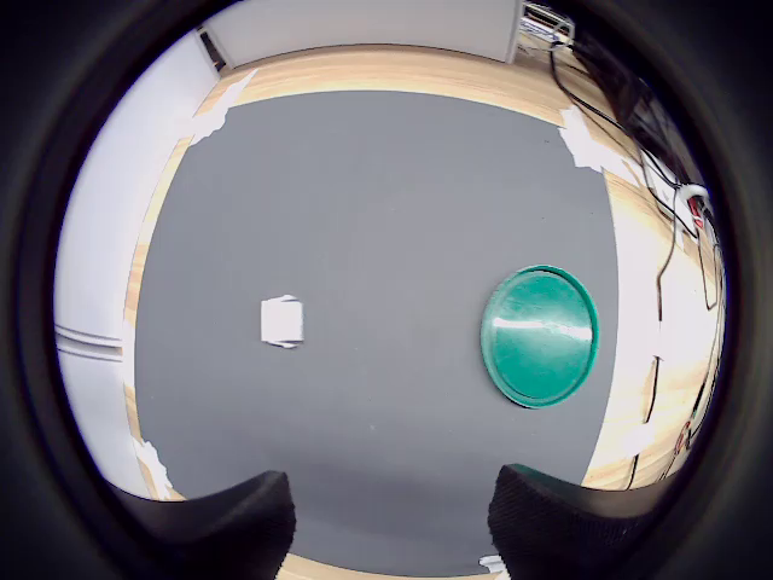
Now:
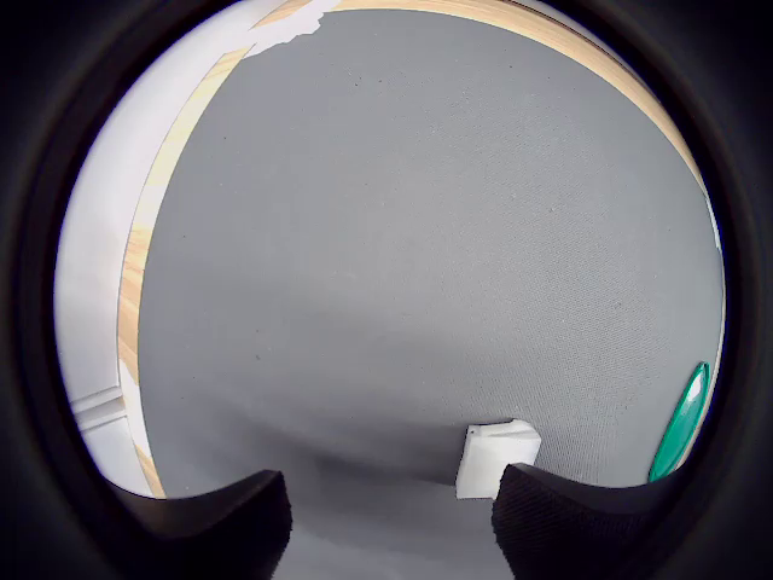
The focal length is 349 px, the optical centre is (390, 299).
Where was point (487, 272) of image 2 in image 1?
[273, 233]
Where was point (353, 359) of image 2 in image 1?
[224, 280]
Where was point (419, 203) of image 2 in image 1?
[250, 212]
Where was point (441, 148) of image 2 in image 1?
[261, 186]
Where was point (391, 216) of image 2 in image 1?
[240, 220]
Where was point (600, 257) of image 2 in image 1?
[336, 213]
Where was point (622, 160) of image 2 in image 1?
[372, 152]
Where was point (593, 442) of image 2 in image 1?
[355, 322]
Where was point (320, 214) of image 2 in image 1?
[217, 224]
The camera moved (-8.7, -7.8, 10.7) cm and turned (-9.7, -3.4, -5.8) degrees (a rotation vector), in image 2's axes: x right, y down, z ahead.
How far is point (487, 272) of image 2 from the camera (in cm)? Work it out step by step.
In image 1: (273, 233)
Lens distortion: too large to triangulate
Estimated depth ≈ 9.9 cm
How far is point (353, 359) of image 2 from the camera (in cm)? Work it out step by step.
In image 1: (224, 280)
Lens distortion: too large to triangulate
Estimated depth ≈ 10.4 cm
